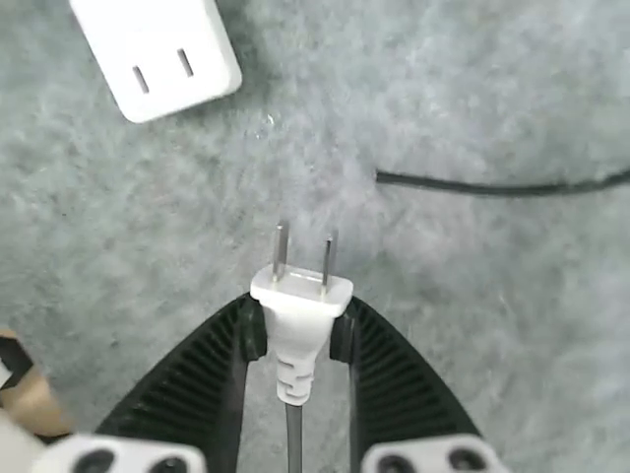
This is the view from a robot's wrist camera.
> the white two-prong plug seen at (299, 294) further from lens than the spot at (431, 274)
nope
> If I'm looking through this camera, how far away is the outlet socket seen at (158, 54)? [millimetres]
~109 mm
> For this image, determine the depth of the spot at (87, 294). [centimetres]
~15.9 cm
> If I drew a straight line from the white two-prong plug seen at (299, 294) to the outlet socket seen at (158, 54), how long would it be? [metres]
~0.070 m
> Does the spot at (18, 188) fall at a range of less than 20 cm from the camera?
yep
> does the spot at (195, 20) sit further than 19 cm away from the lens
nope
